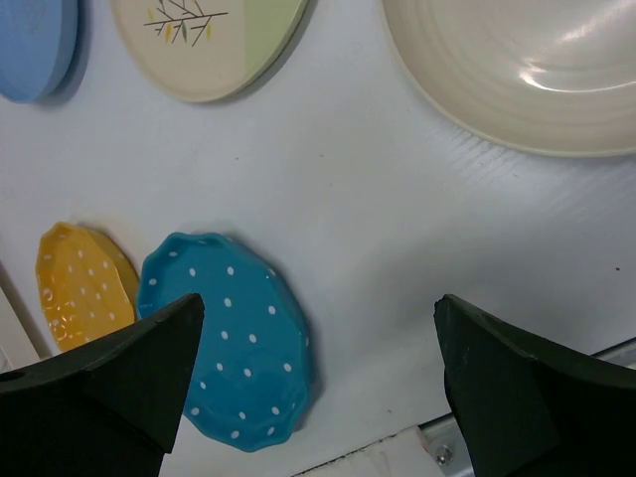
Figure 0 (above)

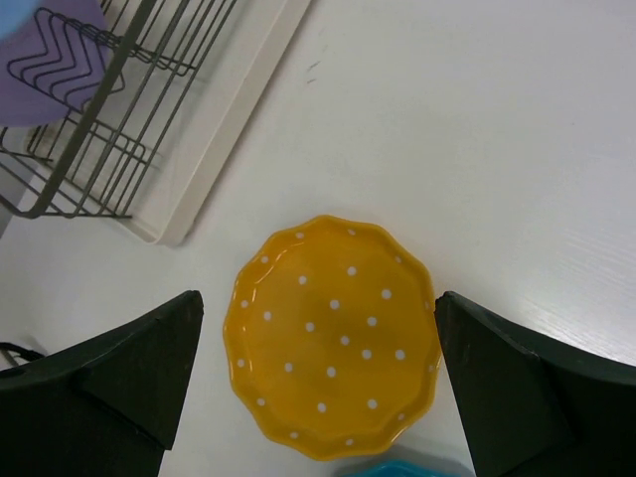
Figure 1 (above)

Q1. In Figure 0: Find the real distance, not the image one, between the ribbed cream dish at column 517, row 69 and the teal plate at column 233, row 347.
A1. About 11.2 in.

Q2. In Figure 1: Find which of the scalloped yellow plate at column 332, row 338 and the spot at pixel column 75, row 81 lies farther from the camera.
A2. The spot at pixel column 75, row 81.

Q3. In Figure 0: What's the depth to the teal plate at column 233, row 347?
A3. About 13.1 in.

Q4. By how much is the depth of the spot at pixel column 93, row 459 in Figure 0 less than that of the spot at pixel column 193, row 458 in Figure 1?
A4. 11.4 in.

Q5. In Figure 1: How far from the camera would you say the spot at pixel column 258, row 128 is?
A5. About 16.3 in.

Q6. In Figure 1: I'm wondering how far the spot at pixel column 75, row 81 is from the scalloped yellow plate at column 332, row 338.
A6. About 16.0 in.

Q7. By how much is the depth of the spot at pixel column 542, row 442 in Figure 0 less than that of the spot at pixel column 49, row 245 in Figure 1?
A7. 17.1 in.

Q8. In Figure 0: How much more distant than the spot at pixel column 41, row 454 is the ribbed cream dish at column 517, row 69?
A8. About 5.1 in.

